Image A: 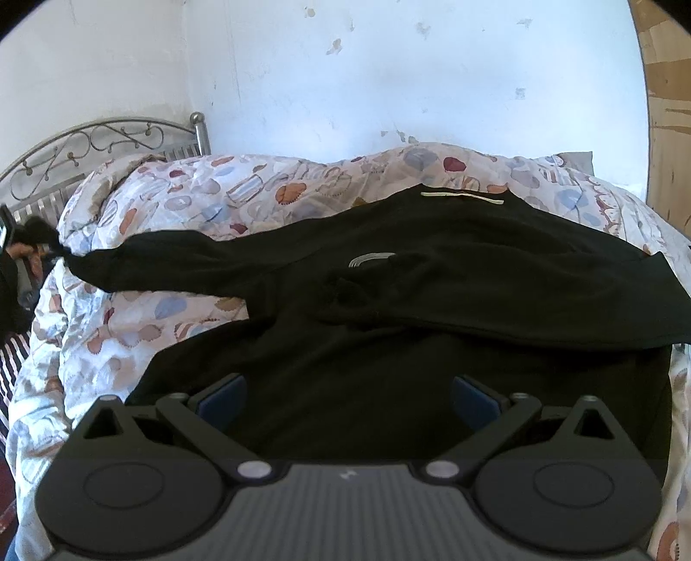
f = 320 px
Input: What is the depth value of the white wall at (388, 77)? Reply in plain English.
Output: The white wall at (388, 77) sits 111.7 centimeters from the camera.
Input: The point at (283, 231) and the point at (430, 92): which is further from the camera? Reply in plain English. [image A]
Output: Between the point at (283, 231) and the point at (430, 92), the more distant from the lens is the point at (430, 92).
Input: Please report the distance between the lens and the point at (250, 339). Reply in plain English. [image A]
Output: The camera sees the point at (250, 339) at a depth of 29.5 centimeters.
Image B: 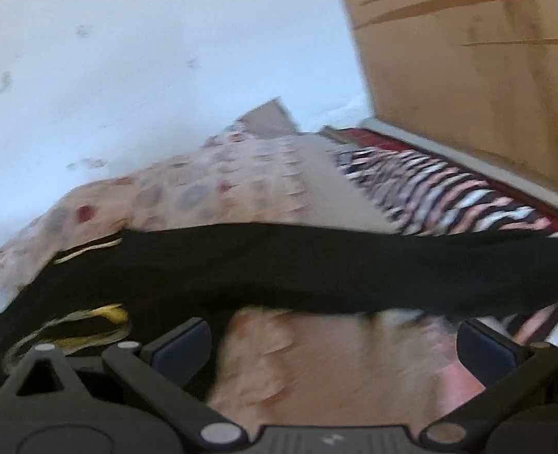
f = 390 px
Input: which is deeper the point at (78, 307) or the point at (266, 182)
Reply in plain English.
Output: Out of the point at (78, 307) and the point at (266, 182), the one further from the camera is the point at (266, 182).
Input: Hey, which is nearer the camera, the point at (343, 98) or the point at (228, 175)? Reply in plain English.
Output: Depth-wise, of the point at (343, 98) and the point at (228, 175), the nearer is the point at (228, 175).
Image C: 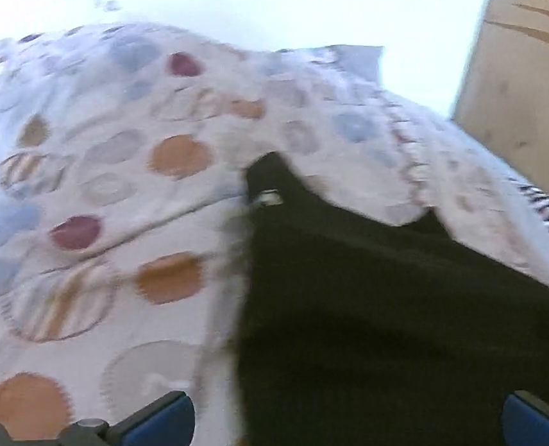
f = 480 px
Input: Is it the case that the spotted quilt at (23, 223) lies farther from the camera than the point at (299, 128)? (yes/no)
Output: No
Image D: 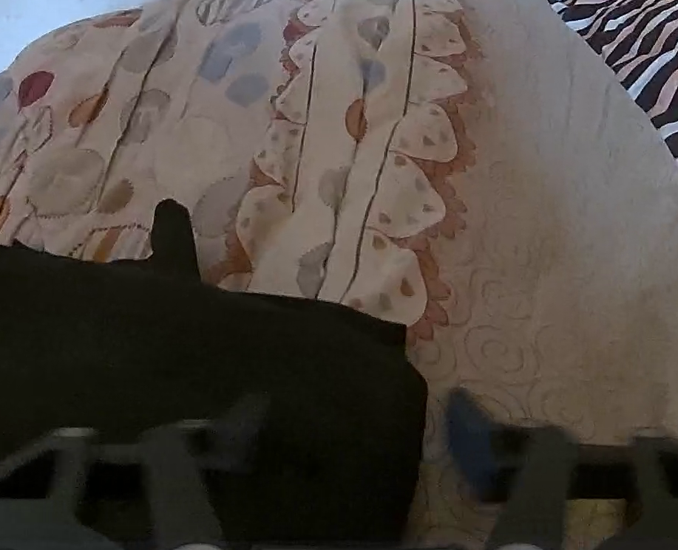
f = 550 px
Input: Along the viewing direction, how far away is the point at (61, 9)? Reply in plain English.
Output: In this image, the depth of the point at (61, 9) is roughly 113.8 centimeters.
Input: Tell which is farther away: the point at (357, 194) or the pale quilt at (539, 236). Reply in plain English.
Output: In terms of distance to the camera, between the point at (357, 194) and the pale quilt at (539, 236) the larger belongs to the point at (357, 194).
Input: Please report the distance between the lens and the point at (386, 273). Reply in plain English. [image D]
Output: The range from the camera to the point at (386, 273) is 22.0 centimeters.
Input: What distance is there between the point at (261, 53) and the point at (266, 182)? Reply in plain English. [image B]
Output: As the crow flies, the point at (261, 53) to the point at (266, 182) is 92.0 centimeters.
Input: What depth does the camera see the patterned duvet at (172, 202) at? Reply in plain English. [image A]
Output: The distance from the camera to the patterned duvet at (172, 202) comes out to 55.6 centimeters.
